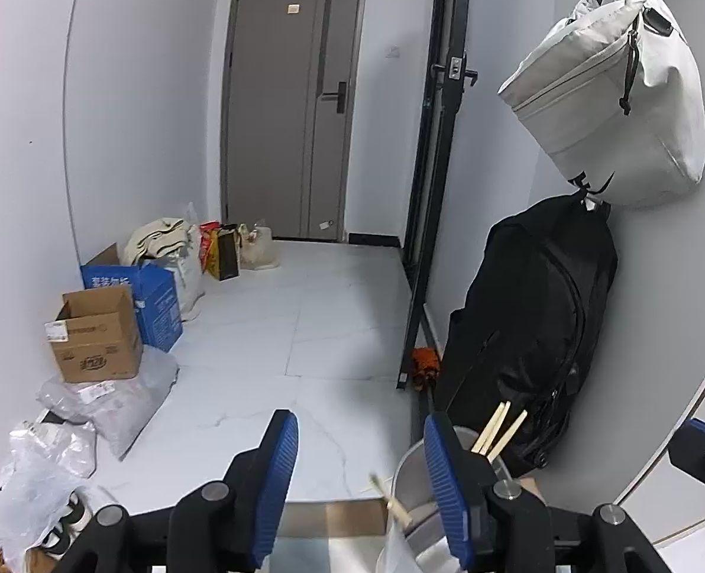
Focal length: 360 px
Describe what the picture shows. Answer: A hallway with a pale tiled floor leads to a closed grey door, with boxes and plastic bags along the left wall, large bags against the right wall, and black gripper jaws with blue pads in the foreground.
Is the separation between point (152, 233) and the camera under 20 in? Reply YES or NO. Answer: NO.
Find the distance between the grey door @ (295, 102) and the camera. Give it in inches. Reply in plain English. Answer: Looks like 82.5 in.
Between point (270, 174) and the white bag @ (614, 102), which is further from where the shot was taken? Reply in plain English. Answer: I think point (270, 174).
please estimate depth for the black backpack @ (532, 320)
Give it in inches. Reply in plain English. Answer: Depth: 15.8 in.
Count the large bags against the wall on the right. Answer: There are two large bags against the wall on the right.
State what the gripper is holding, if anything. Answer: The gripper's jaws are open and it isn't holding anything.
